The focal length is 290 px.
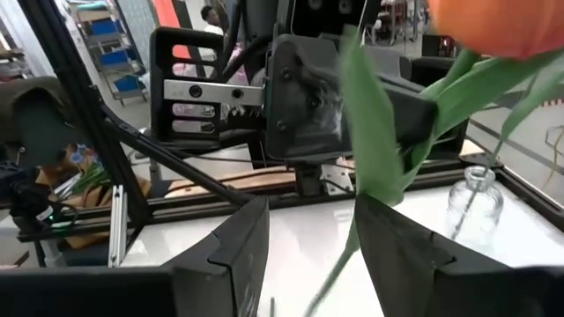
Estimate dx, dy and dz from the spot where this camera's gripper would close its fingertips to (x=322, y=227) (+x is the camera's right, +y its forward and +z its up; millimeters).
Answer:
(58, 434, -114)

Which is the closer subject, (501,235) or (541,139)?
(501,235)

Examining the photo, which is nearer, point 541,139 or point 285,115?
point 285,115

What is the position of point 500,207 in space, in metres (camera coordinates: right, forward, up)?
(0.291, 0.382, -0.067)

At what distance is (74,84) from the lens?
45.7 centimetres

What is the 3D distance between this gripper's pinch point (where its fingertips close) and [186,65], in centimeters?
10.9

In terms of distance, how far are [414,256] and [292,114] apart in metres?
0.095

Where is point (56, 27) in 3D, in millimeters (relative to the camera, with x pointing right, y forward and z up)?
(-344, 422, 195)

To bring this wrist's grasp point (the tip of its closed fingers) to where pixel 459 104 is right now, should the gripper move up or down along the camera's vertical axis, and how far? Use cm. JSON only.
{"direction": "up", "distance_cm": 3.7}

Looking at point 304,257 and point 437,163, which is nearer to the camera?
point 304,257

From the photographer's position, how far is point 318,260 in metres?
0.470

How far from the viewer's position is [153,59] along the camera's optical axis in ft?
0.459

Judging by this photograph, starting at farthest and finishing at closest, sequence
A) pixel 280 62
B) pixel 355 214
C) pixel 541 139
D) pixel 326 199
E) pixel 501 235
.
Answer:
pixel 541 139 > pixel 326 199 > pixel 501 235 > pixel 280 62 > pixel 355 214

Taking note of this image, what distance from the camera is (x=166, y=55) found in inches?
5.68

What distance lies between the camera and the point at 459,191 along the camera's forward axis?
0.406 meters

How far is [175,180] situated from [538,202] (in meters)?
0.820

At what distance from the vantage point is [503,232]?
1.492ft

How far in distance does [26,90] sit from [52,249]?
2.093 ft

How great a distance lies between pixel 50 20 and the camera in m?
0.415

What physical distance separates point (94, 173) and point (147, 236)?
704 millimetres

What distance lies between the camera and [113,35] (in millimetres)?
3830

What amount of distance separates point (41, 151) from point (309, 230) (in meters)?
1.109

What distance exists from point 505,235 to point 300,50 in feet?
1.629

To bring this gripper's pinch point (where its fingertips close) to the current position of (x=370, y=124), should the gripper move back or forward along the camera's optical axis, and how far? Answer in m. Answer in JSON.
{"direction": "back", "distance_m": 0.023}

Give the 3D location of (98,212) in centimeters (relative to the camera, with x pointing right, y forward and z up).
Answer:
(-46.0, 69.2, -13.4)

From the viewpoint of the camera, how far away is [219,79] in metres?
0.164

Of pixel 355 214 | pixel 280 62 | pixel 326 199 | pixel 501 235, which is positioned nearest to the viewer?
pixel 355 214
